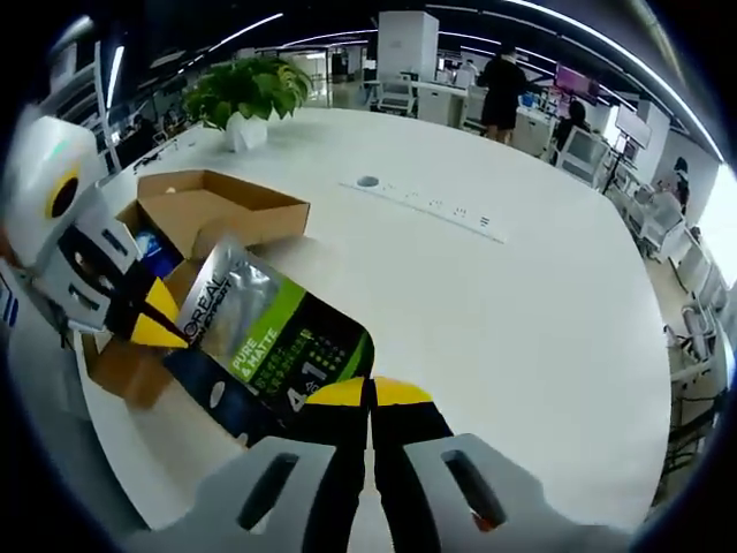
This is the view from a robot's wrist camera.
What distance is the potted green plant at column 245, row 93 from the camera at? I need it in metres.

Roughly 0.430 m.

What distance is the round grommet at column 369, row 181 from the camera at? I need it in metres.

Roughly 0.417 m.

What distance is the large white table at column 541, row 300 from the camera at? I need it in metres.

Roughly 0.244 m.

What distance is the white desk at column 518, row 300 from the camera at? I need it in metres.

Roughly 0.245 m.

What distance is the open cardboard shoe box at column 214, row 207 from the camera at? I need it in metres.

Roughly 0.305 m.

